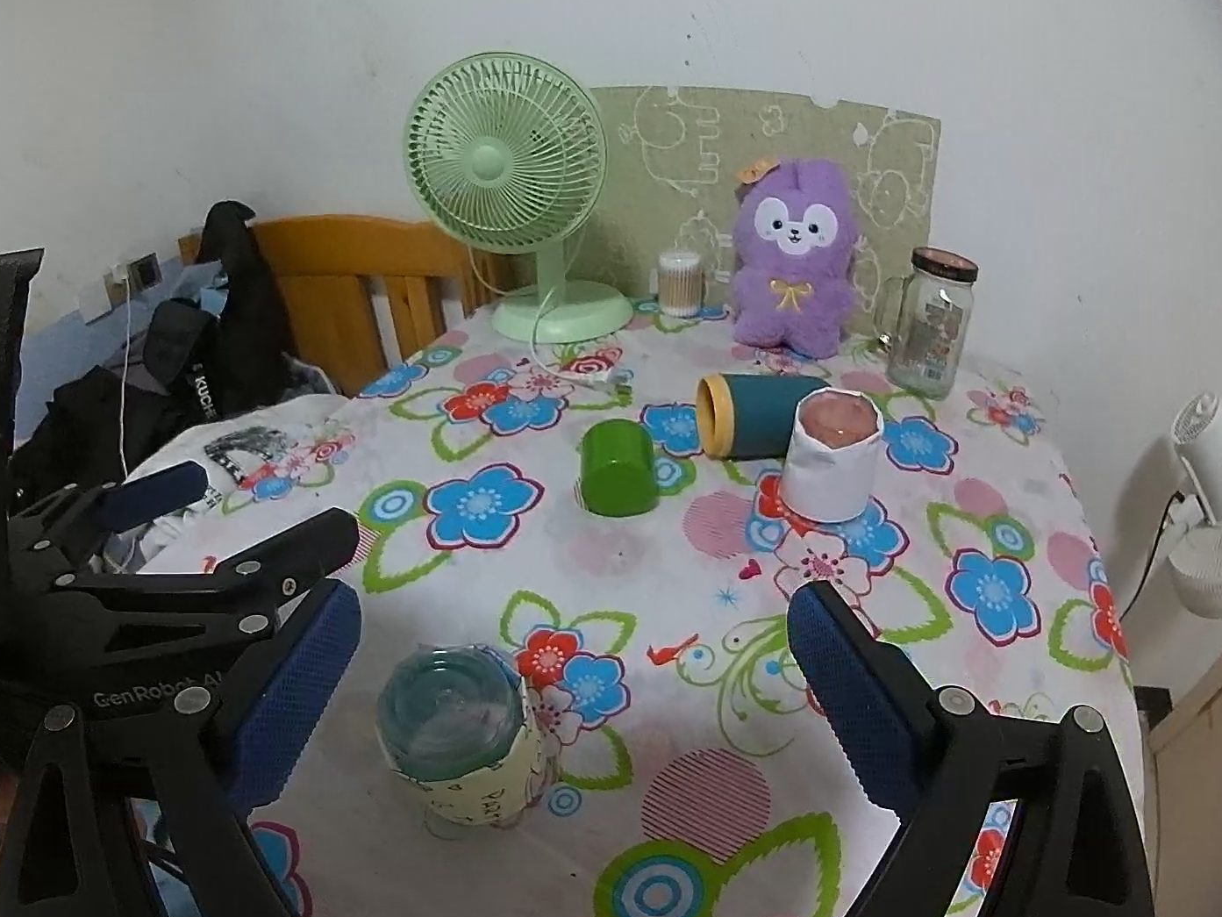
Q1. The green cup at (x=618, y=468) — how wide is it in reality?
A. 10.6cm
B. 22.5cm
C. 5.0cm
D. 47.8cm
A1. C. 5.0cm

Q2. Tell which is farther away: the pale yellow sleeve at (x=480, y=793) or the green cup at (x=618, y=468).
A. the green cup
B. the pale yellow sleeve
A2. A. the green cup

